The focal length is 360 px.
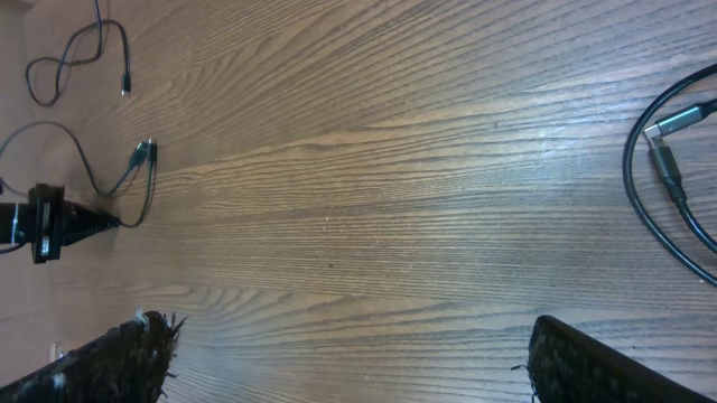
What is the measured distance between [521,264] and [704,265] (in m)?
0.10

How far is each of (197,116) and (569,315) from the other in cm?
45.4

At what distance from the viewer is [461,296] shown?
0.30 meters

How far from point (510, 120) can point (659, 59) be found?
93mm

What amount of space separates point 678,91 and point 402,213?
20.4cm

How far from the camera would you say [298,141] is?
1.255 feet

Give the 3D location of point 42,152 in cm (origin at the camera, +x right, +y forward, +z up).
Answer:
(-62.9, 72.2, 9.4)

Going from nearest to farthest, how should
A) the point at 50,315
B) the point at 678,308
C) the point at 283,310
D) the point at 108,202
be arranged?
the point at 678,308, the point at 283,310, the point at 108,202, the point at 50,315

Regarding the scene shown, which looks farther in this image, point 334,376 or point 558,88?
point 334,376

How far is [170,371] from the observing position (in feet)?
1.76

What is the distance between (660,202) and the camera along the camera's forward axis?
233 millimetres

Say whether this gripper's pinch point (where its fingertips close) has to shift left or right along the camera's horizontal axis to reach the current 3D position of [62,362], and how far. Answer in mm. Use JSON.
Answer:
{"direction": "left", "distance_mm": 52}

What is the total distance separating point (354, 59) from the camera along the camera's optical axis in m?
0.34

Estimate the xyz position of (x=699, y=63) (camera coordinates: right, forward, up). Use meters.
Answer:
(0.209, 0.220, 0.083)

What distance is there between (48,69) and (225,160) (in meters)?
0.53

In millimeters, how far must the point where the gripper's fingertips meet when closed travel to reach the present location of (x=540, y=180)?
226

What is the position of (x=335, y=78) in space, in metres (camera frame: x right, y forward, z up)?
(-0.019, 0.354, 0.118)

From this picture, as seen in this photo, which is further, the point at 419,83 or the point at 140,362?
the point at 419,83

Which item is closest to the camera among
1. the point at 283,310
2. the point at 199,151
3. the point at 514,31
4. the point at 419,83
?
the point at 514,31

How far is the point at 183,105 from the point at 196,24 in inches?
4.10

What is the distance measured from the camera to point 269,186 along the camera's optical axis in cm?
40.8

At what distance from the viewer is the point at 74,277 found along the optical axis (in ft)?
2.23

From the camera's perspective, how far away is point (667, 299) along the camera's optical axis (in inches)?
9.23

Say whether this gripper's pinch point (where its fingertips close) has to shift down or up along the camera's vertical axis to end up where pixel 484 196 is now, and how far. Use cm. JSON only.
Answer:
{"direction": "up", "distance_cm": 3.8}

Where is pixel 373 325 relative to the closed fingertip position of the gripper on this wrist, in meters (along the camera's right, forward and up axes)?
(0.018, 0.255, -0.086)

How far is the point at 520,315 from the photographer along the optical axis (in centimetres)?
28.2
